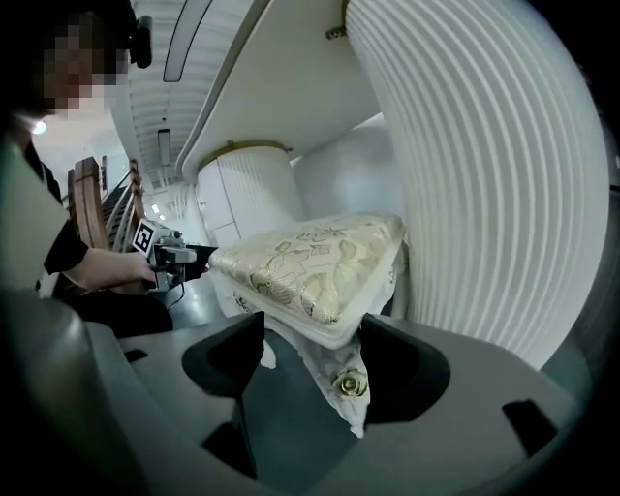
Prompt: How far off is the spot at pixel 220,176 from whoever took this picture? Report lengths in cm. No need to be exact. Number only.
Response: 41

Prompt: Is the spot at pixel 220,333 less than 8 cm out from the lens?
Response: yep

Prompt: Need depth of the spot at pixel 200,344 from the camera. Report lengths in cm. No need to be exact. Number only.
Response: 4

